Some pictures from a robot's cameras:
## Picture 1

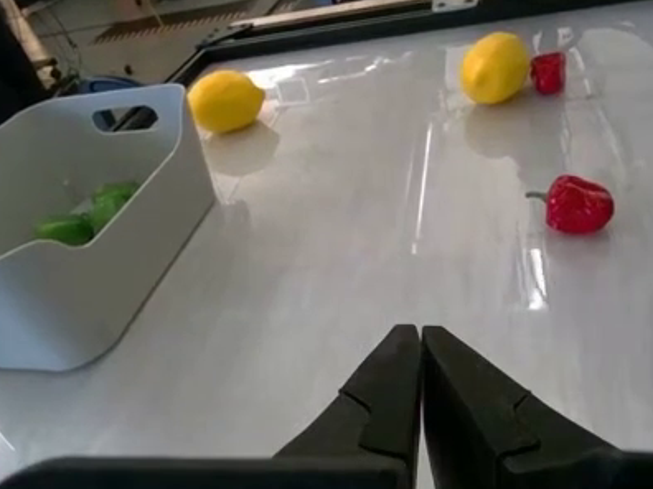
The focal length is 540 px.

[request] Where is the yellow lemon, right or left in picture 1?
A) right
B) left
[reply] A
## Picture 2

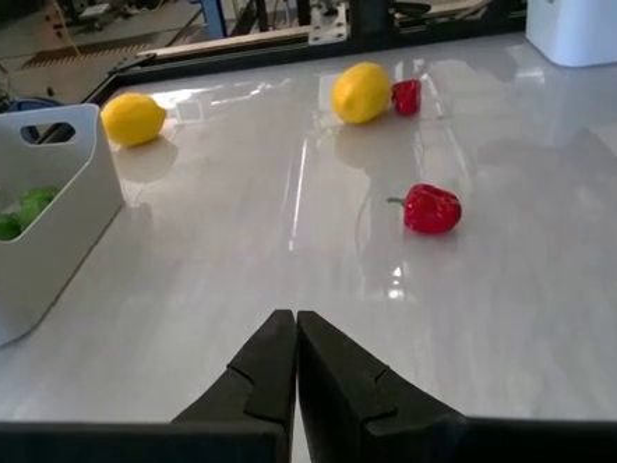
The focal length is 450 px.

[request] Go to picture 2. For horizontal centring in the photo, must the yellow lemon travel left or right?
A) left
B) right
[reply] B
